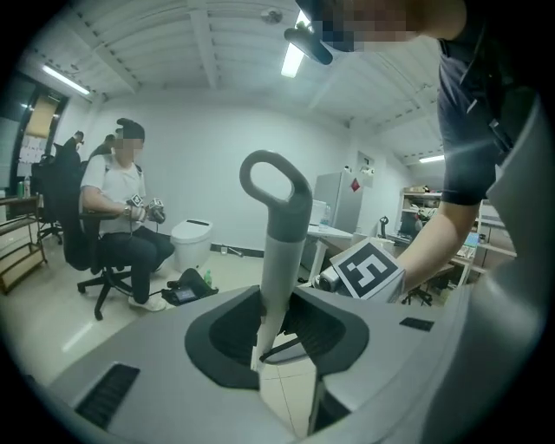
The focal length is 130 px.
Tell me: point (315, 112) or point (173, 116), which is nearer the camera? Answer in a sentence.
Point (173, 116) is closer.
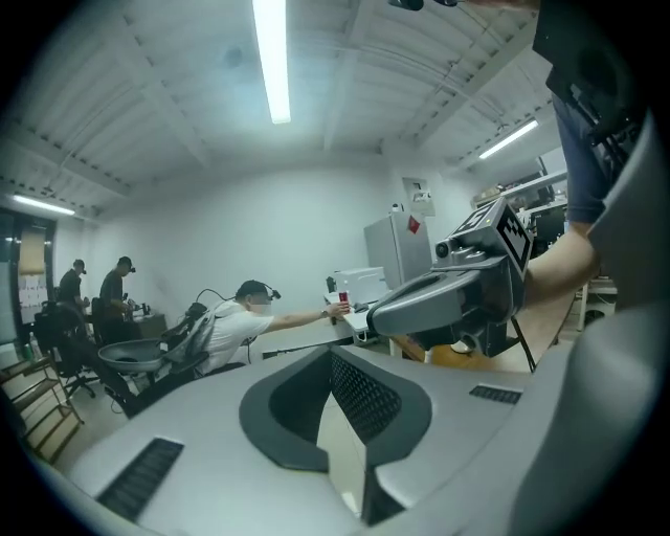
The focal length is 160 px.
Tell me: point (217, 261) or point (350, 204), which is nearer the camera? Answer in a sentence.
Point (217, 261) is closer.
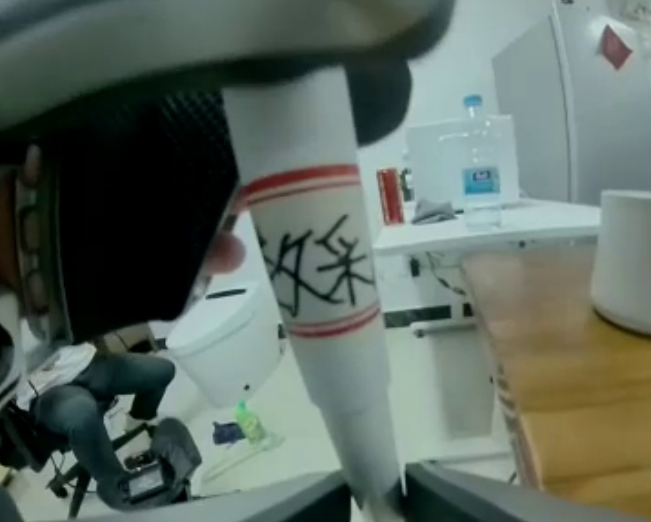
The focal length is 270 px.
Tell me: point (415, 417) or point (404, 353), which is nearer the camera? Answer in a sentence.
Point (415, 417) is closer.
